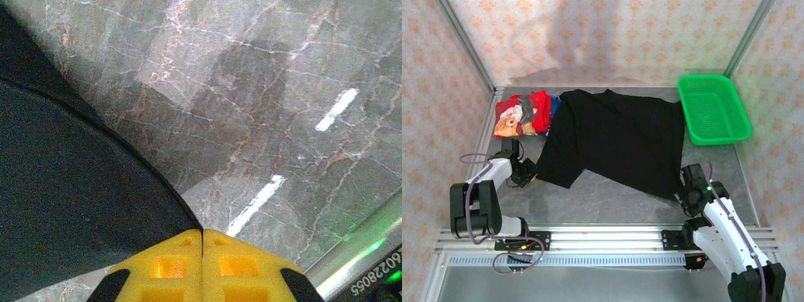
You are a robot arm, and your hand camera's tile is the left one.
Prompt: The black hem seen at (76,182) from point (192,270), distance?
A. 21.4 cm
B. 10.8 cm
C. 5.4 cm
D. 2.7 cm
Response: B

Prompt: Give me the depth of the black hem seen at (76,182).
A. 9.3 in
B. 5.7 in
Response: B

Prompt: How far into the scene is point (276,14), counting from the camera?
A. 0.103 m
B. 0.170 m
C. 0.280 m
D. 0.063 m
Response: A

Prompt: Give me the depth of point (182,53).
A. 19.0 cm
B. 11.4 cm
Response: B

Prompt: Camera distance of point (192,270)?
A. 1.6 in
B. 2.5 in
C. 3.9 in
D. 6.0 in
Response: B

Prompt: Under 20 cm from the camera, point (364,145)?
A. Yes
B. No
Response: A

